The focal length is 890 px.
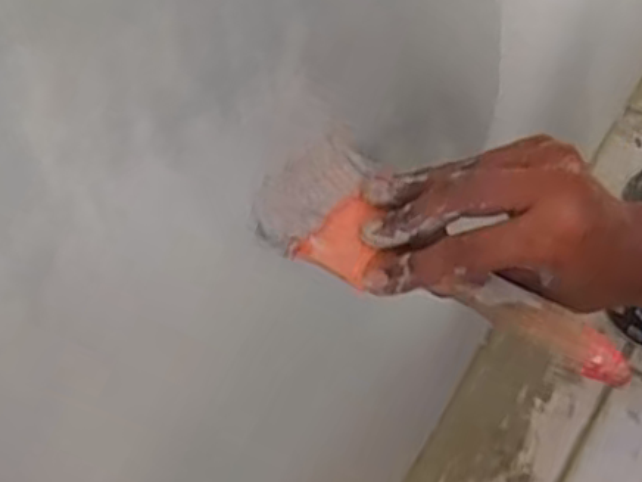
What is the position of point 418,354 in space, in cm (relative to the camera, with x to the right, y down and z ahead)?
(7.4, 8.5, 67.6)

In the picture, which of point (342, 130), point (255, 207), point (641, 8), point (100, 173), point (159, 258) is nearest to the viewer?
point (100, 173)

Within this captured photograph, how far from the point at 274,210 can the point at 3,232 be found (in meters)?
0.143

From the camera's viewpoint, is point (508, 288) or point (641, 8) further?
point (641, 8)

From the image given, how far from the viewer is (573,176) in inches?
15.03

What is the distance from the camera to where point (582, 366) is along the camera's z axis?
14.85 inches

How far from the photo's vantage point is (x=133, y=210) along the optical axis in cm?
34.9

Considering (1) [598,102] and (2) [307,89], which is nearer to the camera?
(2) [307,89]

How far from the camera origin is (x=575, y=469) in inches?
28.70

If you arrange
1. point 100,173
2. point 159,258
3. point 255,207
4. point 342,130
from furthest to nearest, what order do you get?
point 342,130
point 255,207
point 159,258
point 100,173

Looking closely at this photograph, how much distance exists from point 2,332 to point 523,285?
0.222m

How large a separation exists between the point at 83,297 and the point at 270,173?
10.8cm

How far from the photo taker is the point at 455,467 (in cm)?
74.3

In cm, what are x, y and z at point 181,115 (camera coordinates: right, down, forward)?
(-5.4, -4.9, 35.0)

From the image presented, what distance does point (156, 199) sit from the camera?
0.359m

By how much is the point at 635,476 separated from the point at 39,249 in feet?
1.854

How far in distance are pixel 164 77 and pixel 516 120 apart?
764 mm

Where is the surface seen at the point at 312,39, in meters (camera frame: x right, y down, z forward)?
(-0.004, -0.094, 0.413)

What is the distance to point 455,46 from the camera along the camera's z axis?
21.81 inches

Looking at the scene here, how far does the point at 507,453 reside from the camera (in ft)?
2.441

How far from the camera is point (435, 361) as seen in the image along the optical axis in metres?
0.688

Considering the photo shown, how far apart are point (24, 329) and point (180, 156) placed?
88 millimetres

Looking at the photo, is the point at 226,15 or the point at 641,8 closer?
the point at 226,15
